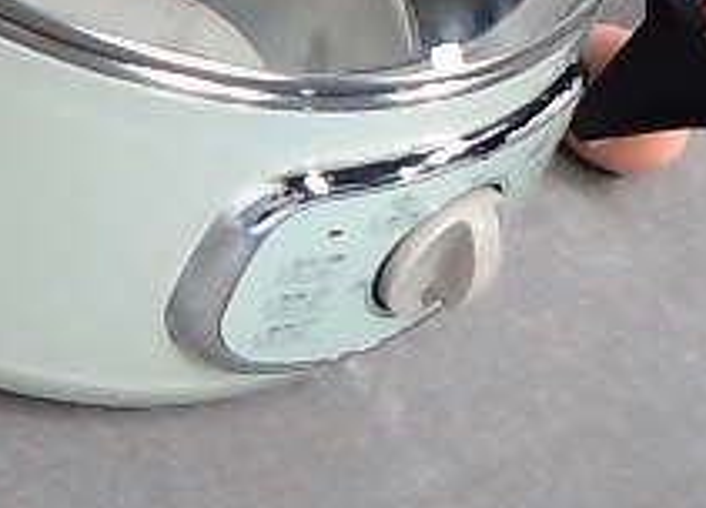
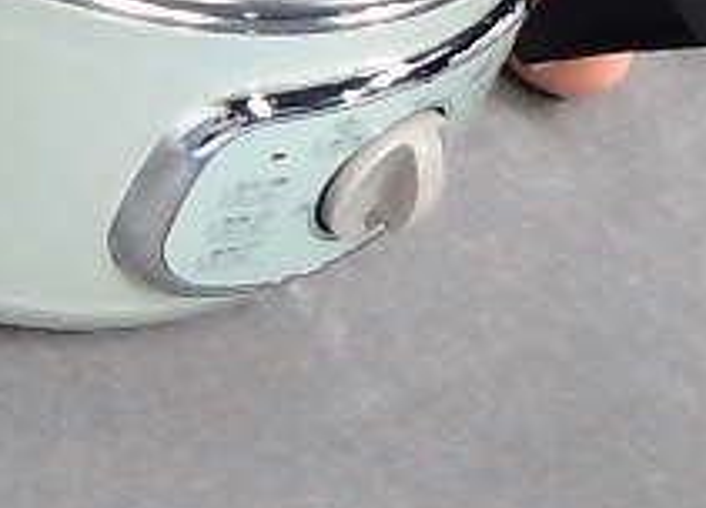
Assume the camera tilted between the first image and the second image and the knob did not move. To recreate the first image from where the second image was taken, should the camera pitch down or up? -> up
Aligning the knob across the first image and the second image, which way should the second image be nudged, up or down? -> down
